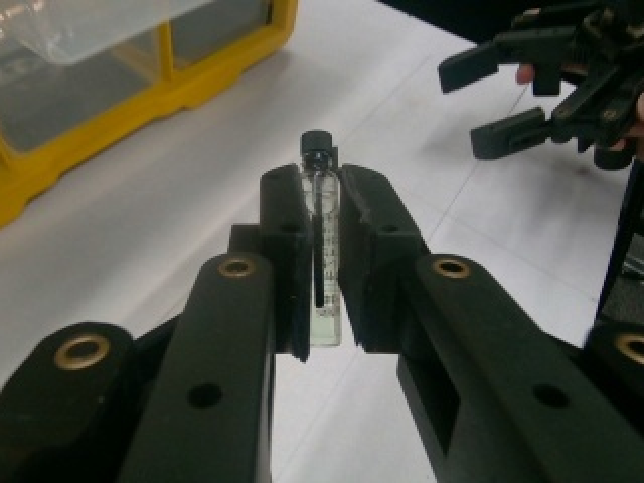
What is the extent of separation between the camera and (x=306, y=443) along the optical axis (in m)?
0.20

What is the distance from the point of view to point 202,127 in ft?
1.03

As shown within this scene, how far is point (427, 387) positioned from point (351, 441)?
146 millimetres

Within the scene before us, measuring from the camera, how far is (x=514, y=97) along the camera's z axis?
1.396 feet

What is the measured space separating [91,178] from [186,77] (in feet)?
0.33

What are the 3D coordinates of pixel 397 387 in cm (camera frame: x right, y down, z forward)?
(3.9, 7.5, 22.9)

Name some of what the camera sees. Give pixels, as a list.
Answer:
- small clear glass vial (323,250)

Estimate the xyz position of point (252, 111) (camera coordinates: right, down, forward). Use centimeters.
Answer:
(-5.4, -10.1, 33.8)

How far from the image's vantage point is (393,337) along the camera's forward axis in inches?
3.64

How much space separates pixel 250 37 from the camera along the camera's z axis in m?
0.35

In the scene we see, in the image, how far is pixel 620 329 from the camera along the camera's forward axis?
70 mm

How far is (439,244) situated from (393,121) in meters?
0.12

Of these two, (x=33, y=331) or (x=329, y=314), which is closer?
(x=329, y=314)

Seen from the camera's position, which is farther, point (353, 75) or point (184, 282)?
point (353, 75)

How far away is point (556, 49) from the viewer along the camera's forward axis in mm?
300

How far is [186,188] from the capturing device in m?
0.28

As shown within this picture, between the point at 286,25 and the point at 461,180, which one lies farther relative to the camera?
the point at 286,25

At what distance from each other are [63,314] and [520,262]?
0.28m
